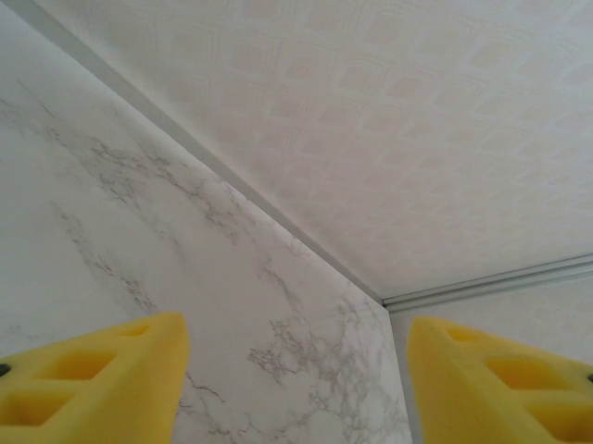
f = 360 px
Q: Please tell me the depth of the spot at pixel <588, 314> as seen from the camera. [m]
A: About 0.700 meters
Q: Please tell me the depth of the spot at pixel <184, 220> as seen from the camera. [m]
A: About 0.302 meters
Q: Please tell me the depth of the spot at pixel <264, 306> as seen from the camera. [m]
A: About 0.372 meters
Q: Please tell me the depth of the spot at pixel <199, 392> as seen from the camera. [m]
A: About 0.261 meters
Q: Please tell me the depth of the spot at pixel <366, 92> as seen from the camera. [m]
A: About 0.331 meters
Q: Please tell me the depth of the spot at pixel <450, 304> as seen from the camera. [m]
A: About 0.831 meters
